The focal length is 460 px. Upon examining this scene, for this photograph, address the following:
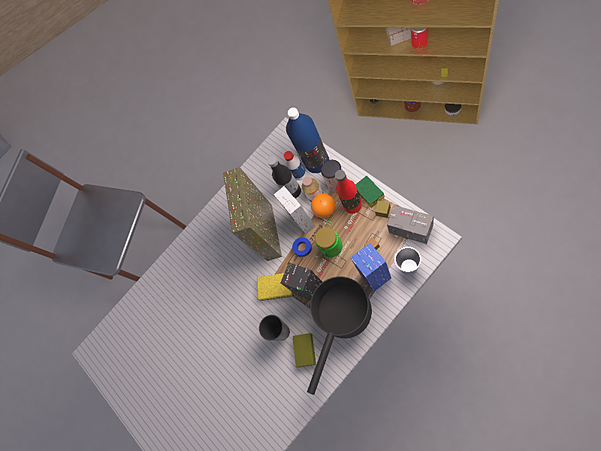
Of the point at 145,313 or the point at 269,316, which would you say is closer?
the point at 269,316

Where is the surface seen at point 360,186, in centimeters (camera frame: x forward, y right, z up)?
(148.3, 19.4, 12.6)

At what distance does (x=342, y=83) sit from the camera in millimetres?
2768

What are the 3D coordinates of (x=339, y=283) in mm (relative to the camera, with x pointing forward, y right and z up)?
(1391, 118, -175)

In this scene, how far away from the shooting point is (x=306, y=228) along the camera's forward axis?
4.855 ft

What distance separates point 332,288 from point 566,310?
4.152 feet

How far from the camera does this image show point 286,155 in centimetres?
147.0

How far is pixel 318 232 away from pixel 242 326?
1.293 feet

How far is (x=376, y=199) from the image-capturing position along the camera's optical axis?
1454 mm

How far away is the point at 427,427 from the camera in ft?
6.644

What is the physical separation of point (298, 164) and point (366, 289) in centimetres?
46.0

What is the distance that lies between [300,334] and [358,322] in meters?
0.177

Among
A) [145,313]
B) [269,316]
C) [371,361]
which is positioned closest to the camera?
[269,316]

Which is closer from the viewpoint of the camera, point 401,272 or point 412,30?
point 401,272

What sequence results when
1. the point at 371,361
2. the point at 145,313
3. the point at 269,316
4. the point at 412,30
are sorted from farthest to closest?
the point at 371,361, the point at 412,30, the point at 145,313, the point at 269,316

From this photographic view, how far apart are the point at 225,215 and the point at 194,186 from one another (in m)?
1.258

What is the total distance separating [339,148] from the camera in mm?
2620

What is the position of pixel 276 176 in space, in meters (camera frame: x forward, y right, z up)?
(1.427, -0.074, 0.154)

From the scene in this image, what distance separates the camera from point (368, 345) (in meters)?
1.340

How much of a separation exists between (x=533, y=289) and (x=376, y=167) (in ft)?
3.241

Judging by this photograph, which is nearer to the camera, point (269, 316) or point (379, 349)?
point (269, 316)

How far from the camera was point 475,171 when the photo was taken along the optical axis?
2.363m

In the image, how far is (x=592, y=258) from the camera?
6.827 ft
